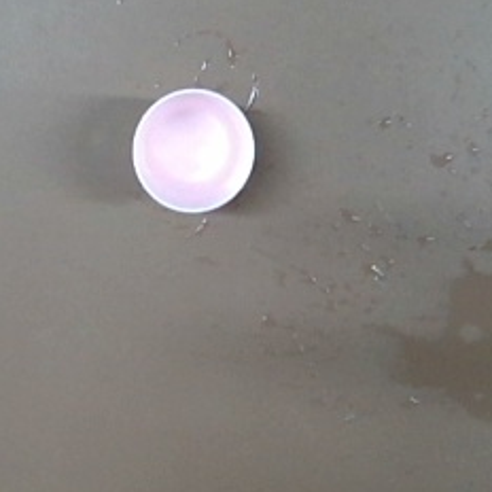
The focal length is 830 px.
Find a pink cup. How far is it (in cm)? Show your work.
Location: (191, 141)
Opposite edges: (165, 206), (220, 96)
Span in pixels = √((220 − 165)² + (206 − 96)²) = 123 px
Physical span ≈ 7.8 cm
Depth = focal length × physical span ÷ span in pixels = 830 × 7.8 ÷ 123 = 52.6 cm
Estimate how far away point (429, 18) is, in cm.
57.4
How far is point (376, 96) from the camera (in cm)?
58.7
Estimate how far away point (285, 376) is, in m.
0.632
